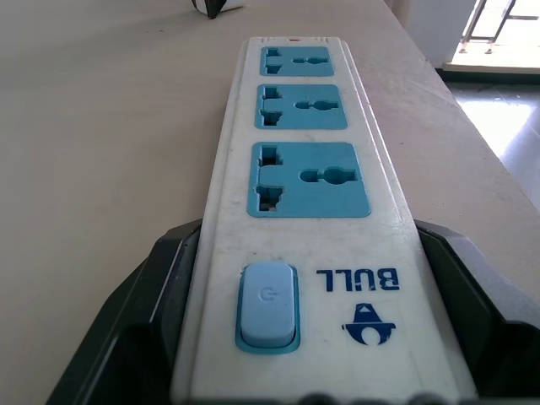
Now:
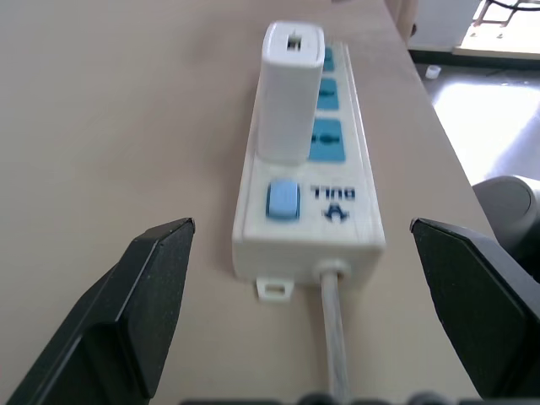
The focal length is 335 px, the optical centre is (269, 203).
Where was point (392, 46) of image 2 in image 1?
[394, 57]
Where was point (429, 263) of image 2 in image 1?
on the gripper
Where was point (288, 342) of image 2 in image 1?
out of view
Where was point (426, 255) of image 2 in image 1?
on the gripper
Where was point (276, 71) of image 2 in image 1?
moved
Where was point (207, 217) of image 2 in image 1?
hidden
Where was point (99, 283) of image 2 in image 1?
on the gripper
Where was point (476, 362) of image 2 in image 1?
on the gripper
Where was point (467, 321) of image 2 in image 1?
on the gripper
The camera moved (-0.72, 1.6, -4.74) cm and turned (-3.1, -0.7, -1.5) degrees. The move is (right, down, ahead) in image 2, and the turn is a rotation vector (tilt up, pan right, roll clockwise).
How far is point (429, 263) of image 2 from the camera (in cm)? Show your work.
Match in image 1: it moves with the camera, so can't triangulate
Depth by eye ≈ 9.3 cm
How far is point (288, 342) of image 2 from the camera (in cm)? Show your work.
Match in image 1: out of view, so can't triangulate
Depth by eye ≈ 13.5 cm
